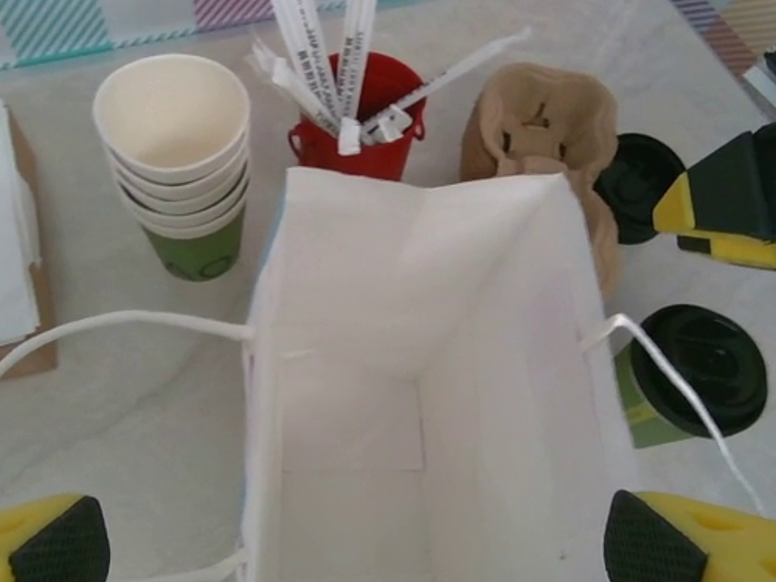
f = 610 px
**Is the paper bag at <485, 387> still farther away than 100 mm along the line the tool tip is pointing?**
yep

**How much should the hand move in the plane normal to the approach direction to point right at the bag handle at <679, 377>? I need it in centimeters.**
Move the gripper 19.8 cm right and 13.3 cm down.

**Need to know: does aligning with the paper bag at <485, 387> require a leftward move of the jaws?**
nope

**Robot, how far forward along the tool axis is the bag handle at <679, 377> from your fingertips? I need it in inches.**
Looks like 9.4 in.

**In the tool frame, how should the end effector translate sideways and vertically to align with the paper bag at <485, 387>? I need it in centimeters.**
In the gripper's frame, pointing the fingers straight at the paper bag at <485, 387> calls for a shift of 6.9 cm right and 11.0 cm down.

